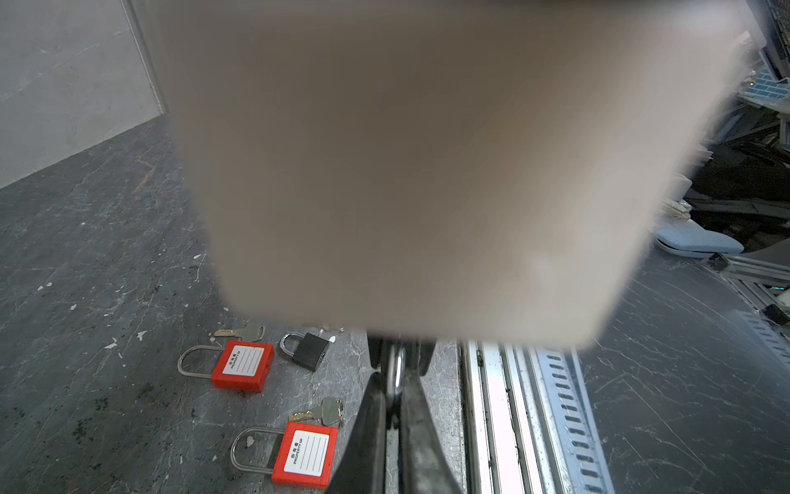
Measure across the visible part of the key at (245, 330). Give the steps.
True size ≈ 5.2 cm
Edge pixels: (216, 330), (264, 330)
Size in pixels = 264 - 216 = 48 px
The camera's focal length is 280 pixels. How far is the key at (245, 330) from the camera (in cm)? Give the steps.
Depth = focal length · true size / size in pixels = 280 · 5.2 / 48 = 30.3 cm
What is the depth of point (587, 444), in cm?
28.2
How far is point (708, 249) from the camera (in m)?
0.531
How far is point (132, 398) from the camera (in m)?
0.257
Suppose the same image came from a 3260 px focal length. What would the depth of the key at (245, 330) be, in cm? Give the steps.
Depth = focal length · true size / size in pixels = 3260 · 5.2 / 48 = 353.2 cm
